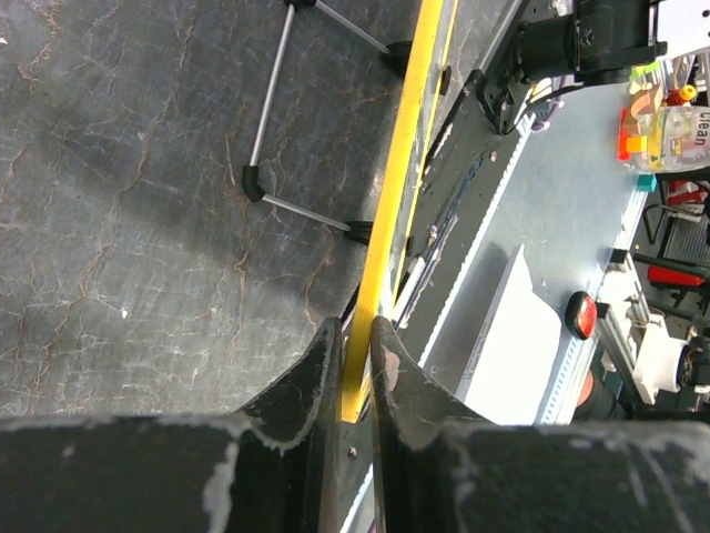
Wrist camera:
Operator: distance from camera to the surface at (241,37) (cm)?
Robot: Looks like 31.9 centimetres.
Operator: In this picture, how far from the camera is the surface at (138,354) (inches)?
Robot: 11.8 inches from the camera.
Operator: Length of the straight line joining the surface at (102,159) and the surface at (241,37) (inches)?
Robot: It comes to 4.9 inches.
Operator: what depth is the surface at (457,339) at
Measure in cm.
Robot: The camera is 53.8 centimetres from the surface at (457,339).
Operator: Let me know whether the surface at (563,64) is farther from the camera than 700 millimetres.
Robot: No
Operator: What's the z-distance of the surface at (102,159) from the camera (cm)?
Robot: Close to 27.1 centimetres.
